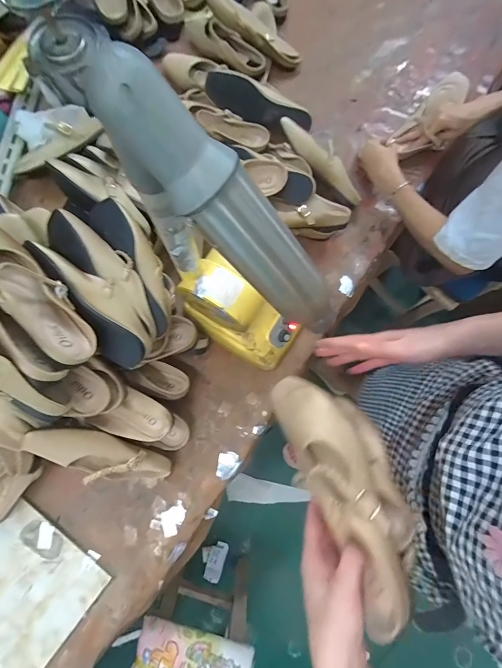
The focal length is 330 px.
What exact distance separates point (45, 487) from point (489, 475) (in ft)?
2.140

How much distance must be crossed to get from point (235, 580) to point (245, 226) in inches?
56.00

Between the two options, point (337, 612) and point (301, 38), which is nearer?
point (337, 612)

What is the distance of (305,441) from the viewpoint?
0.352m

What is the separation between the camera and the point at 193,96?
0.699 meters

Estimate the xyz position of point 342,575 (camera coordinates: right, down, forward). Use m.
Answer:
(0.085, 0.225, 0.304)

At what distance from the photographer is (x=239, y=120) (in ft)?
2.125

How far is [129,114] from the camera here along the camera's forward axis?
0.179m

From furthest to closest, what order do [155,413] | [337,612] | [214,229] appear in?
[155,413] → [337,612] → [214,229]

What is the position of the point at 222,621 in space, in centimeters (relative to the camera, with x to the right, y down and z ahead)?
(-9.9, 101.4, 115.0)

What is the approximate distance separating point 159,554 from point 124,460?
0.197 metres

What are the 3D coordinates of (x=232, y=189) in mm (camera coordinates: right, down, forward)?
(-13, -101, 228)

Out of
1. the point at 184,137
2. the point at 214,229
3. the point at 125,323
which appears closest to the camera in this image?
the point at 184,137

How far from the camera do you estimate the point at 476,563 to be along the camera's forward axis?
0.234m

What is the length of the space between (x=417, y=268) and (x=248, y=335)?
20.62 inches

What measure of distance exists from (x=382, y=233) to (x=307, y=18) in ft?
1.754

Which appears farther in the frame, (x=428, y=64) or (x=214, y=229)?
(x=428, y=64)

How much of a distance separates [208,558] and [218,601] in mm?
300

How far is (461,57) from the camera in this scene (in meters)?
0.758

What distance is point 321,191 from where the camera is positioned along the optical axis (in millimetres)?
691

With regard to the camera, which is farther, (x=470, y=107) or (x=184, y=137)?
(x=470, y=107)

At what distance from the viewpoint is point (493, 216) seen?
0.518m

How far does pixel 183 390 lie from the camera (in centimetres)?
55.8
